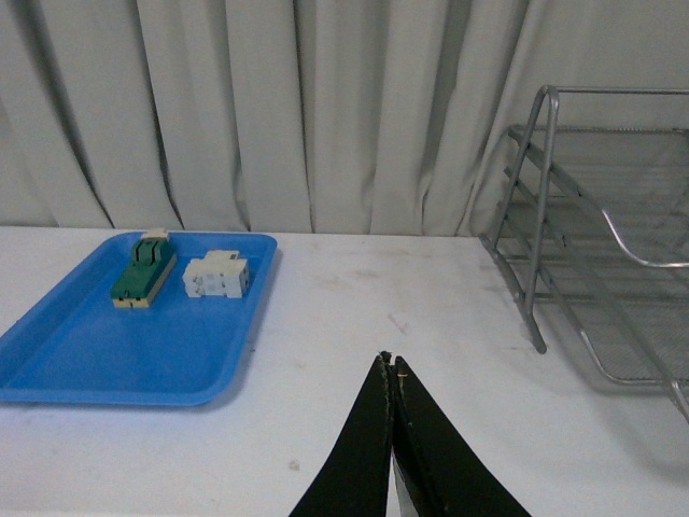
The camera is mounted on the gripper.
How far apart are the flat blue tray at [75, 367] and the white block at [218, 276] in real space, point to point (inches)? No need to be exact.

7

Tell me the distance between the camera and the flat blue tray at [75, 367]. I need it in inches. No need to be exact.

18

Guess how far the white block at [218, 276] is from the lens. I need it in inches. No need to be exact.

21

